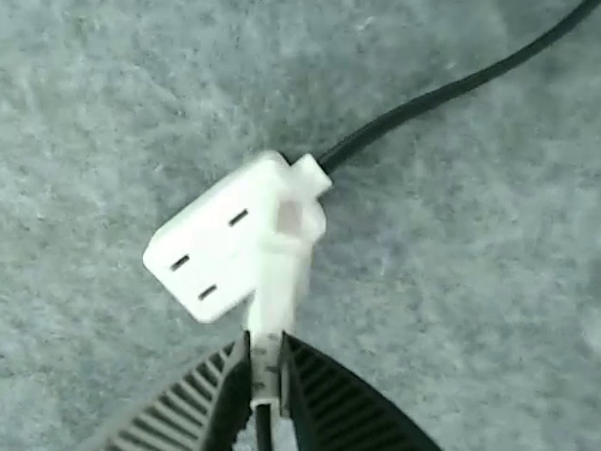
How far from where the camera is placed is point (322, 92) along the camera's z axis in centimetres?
15.7

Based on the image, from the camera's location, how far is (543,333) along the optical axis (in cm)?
18.9

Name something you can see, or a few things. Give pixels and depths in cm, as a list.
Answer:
- white outlet socket block (206,241): 15.5 cm
- white two-prong plug (285,253): 15.1 cm

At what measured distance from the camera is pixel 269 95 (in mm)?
157

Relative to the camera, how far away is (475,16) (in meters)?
0.15

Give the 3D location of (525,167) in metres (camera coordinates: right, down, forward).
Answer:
(0.068, -0.017, 0.166)

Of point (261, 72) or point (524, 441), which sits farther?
point (524, 441)

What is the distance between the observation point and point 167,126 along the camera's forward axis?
6.30 inches

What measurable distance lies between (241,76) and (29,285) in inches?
3.94

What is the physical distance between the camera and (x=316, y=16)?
149 mm

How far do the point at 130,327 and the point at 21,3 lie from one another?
10.4 centimetres

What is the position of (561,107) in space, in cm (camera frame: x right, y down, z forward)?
(7.5, -3.4, 16.0)

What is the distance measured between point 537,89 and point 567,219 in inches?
1.70

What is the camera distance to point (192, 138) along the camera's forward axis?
6.35 inches

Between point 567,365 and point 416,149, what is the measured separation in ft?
0.33

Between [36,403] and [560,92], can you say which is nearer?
[560,92]

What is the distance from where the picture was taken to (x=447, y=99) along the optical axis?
0.15 m
